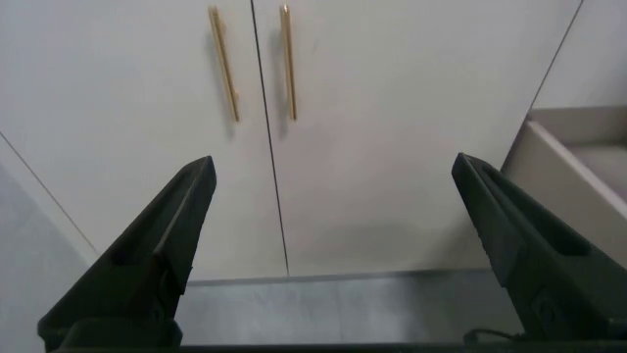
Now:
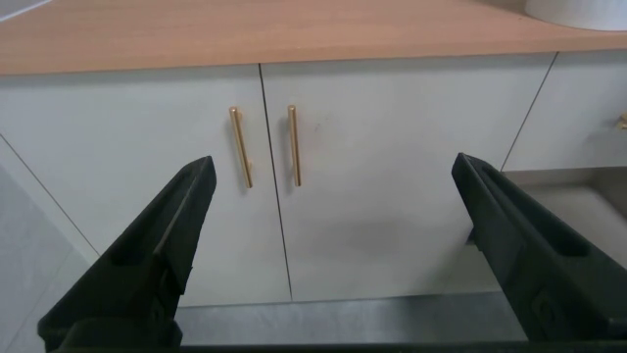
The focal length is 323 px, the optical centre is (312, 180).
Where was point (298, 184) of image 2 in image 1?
[293, 118]
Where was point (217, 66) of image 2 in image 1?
out of view
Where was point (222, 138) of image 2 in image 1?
[203, 57]
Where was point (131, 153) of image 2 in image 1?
[95, 75]
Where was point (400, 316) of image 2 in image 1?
[407, 294]
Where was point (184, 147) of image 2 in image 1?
[158, 68]
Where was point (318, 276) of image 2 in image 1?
[318, 244]
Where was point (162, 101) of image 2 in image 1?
[126, 0]
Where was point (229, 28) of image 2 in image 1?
out of view
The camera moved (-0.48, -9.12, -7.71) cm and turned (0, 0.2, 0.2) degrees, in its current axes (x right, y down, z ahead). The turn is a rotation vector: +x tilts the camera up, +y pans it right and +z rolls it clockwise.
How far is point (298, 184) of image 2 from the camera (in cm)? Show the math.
Same point in image 1: (293, 118)
Lens distortion: small
With the camera's turn undone = (293, 118) rotated by (0, -0.2, -0.2) degrees = (292, 118)
Shift in y = 118 - 184 = -66 px
Pixels from centre = 118 - 180 = -62 px
Depth = (focal length * move down - pixels from centre * move ahead) / shift = (323 * (-9.12) - (-62) * (-7.71)) / (-66) = (-2945.76 - 478.02) / (-66) = -3423.78 / (-66) = 51.9 cm
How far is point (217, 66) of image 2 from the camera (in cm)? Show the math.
Same point in image 1: out of view, so can't triangulate
Depth by eye ≈ 40.0 cm
